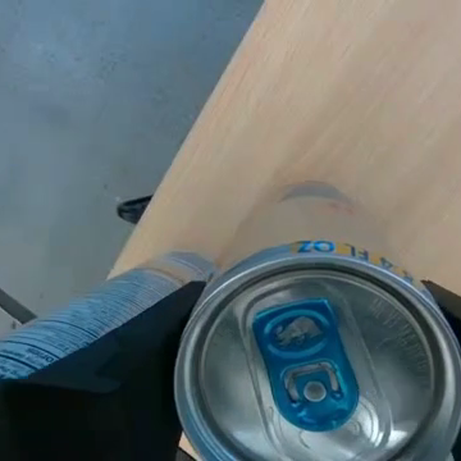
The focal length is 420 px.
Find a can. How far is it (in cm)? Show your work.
Position in the image: (320, 372)
Opposite edges: (190, 321), (446, 321)
Size in the image = 446 - 190 = 256 px
Physical size ≈ 4.7 cm
Depth = focal length × physical size / size in the image = 420 × 4.7 / 256 = 7.7 cm
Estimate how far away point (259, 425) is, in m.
0.08
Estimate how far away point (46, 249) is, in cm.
124.8
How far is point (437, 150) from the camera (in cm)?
19.9
